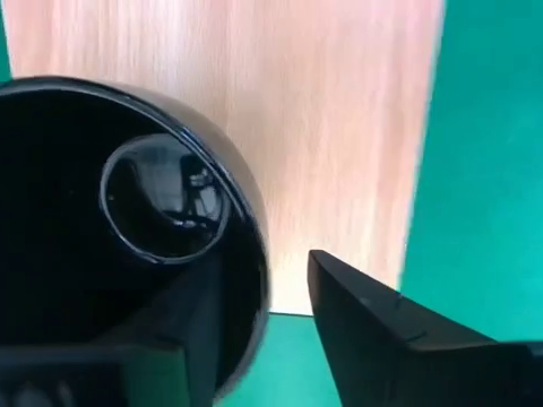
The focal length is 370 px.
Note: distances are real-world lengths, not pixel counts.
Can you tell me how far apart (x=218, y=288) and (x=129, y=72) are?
125mm

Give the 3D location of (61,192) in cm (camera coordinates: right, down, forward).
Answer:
(-8.5, -0.4, 14.1)

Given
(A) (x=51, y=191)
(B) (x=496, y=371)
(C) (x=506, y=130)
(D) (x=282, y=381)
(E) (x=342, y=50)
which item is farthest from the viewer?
(D) (x=282, y=381)

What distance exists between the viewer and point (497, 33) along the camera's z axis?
19.6 centimetres

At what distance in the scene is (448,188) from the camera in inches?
8.66

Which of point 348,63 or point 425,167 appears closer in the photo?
point 348,63

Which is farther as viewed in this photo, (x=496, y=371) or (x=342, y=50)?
(x=342, y=50)

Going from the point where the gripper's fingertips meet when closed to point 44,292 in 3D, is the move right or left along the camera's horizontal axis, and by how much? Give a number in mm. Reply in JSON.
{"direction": "left", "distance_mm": 83}

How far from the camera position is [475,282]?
0.773ft

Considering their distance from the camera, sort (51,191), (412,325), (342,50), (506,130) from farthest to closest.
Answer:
(506,130) > (342,50) > (51,191) > (412,325)

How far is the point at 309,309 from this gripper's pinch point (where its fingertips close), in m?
0.09

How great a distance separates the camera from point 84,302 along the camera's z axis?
0.447 ft

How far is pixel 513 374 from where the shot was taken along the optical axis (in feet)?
0.14

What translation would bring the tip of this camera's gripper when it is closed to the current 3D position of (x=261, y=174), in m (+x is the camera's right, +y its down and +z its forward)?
(-0.006, -0.032, 0.064)

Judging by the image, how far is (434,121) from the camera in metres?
0.21

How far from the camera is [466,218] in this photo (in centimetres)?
22.4

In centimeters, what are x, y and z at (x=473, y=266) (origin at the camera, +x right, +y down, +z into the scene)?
(12.2, 3.8, 23.3)

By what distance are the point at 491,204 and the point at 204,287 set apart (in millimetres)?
202

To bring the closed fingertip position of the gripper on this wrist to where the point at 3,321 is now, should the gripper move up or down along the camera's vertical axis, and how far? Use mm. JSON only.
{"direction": "down", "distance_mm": 19}

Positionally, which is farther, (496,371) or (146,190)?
(146,190)

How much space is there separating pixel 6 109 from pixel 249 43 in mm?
102

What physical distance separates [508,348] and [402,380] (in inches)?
0.94

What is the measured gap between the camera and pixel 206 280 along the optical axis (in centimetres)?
8.0

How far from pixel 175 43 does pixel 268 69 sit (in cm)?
4.3

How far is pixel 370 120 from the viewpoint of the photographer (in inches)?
6.52

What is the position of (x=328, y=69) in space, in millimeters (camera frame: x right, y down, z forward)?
(24, -58, 161)
